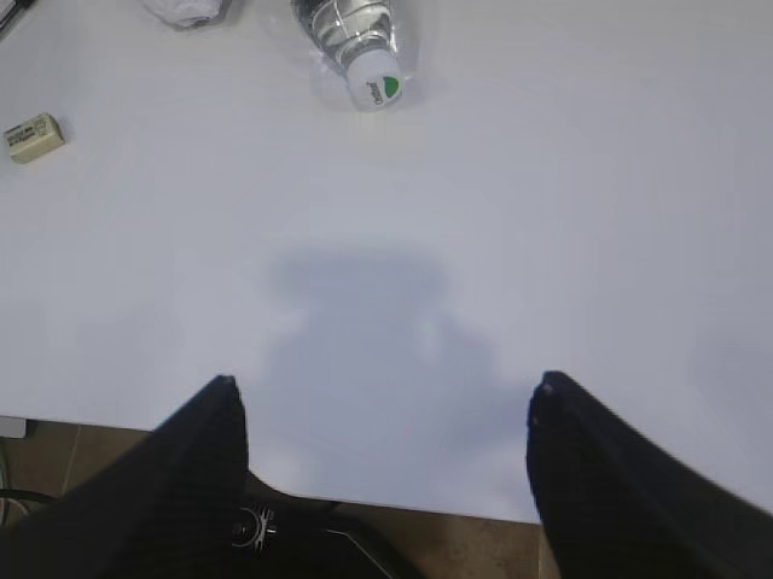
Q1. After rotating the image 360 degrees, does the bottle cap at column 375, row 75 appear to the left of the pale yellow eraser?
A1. no

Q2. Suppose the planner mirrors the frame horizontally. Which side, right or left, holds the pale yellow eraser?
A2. right

